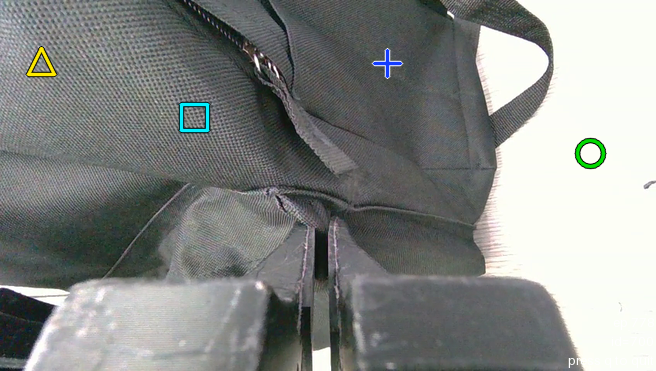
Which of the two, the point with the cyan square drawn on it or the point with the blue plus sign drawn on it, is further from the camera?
point with the blue plus sign drawn on it
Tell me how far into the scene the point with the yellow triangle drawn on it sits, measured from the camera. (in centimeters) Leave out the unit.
8.6
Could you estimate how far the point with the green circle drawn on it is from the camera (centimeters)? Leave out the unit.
20.9
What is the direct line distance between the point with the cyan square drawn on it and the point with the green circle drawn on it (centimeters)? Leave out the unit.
23.2
